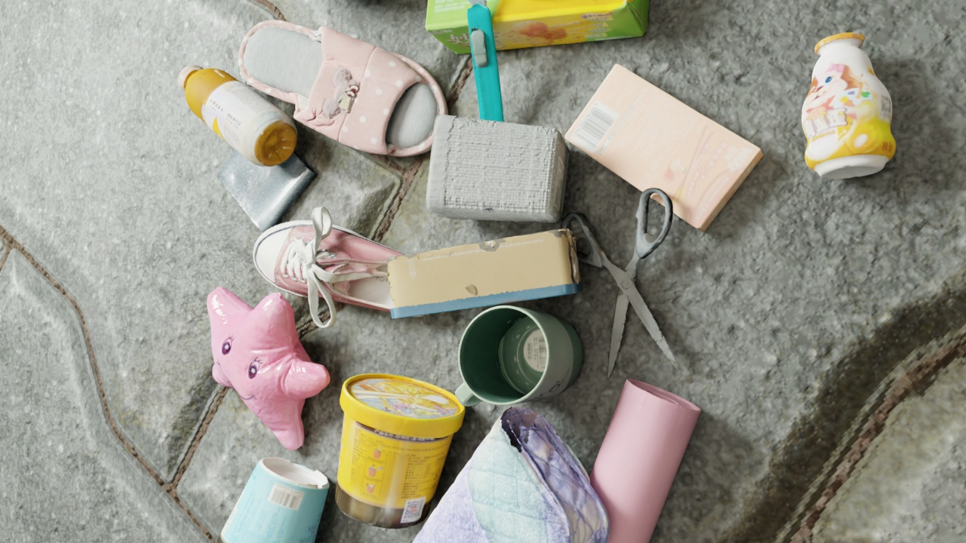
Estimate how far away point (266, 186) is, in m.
0.825
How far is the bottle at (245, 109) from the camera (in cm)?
81.6
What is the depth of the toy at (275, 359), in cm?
76.3
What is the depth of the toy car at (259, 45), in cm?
83.3
